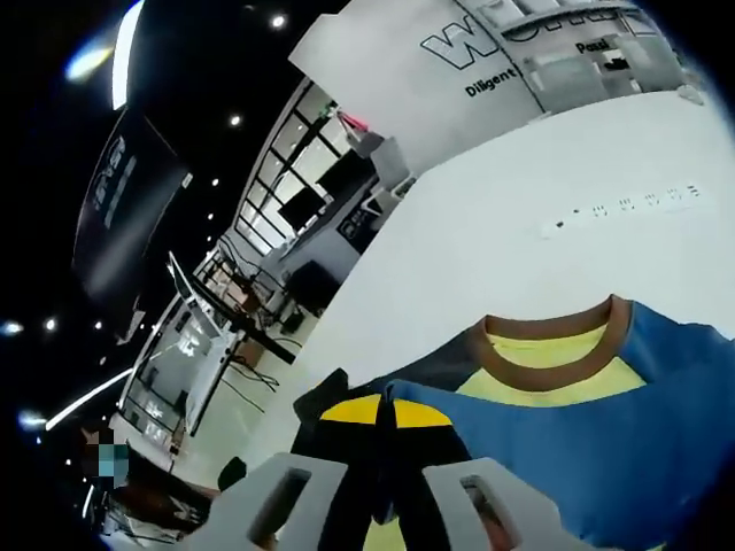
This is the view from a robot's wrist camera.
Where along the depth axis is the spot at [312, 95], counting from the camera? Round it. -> 9 ft
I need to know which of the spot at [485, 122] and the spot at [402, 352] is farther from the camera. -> the spot at [485, 122]
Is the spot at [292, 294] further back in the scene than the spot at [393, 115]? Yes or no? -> yes
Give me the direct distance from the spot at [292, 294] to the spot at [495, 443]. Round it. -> 9 ft
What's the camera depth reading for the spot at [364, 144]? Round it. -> 7 ft
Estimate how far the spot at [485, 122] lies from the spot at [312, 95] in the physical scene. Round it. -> 8 ft
